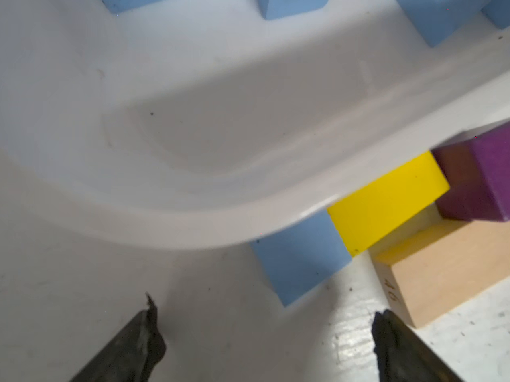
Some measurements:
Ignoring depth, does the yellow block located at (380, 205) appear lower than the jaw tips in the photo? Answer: no
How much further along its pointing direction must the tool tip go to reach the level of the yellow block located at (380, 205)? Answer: 2.6cm
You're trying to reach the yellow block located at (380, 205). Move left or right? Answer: right
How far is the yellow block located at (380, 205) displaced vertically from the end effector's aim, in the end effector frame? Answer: up: 2.9cm
